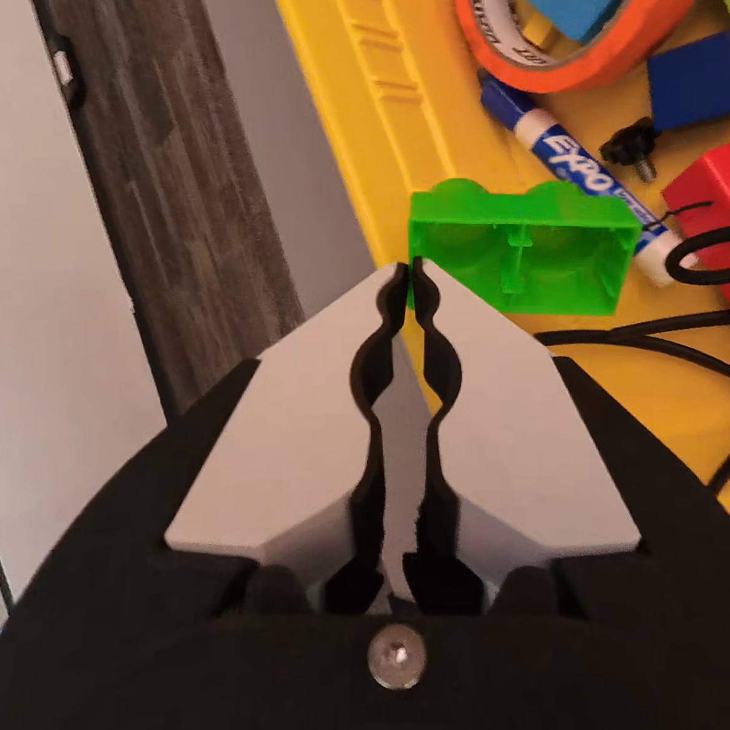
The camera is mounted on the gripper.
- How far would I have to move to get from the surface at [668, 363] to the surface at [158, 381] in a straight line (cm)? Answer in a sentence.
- Going straight from the surface at [668, 363] to the surface at [158, 381] covers 262.3 centimeters.
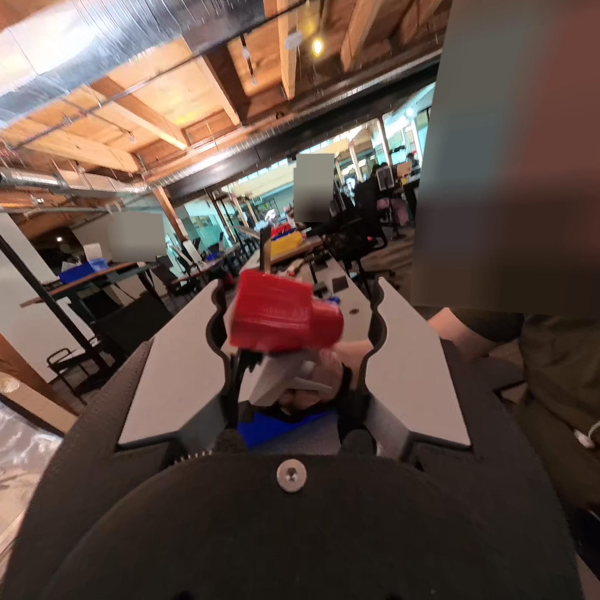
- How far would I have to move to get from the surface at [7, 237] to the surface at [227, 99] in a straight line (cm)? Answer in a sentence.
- Going straight from the surface at [7, 237] to the surface at [227, 99] covers 444.2 centimeters.
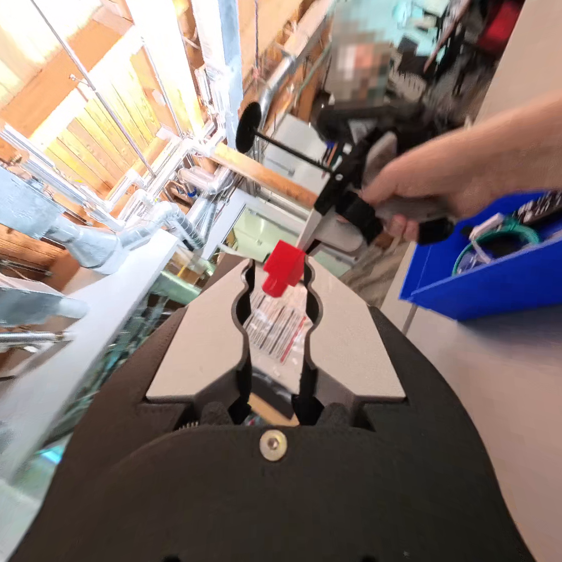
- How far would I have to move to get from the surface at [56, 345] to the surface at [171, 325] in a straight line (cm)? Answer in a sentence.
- Going straight from the surface at [56, 345] to the surface at [171, 325] covers 348.5 centimeters.
